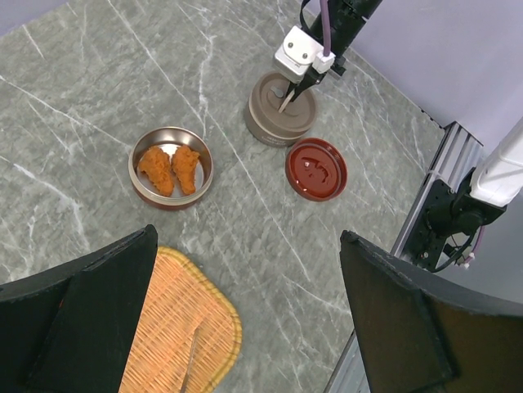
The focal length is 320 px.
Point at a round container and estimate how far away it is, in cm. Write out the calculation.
Position in the image: (169, 138)
Endpoints: (170, 127), (170, 210)
Size in the image = 210 - 127 = 83 px
Real size: about 11.9 cm
Depth = focal length * real size / size in the image = 320 * 11.9 / 83 = 45.9 cm
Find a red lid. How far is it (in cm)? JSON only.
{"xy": [315, 165], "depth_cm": 57.8}
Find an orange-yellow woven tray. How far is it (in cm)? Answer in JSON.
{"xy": [184, 302], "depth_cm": 42.8}
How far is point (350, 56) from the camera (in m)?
0.72
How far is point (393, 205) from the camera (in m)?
0.62
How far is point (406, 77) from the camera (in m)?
0.75
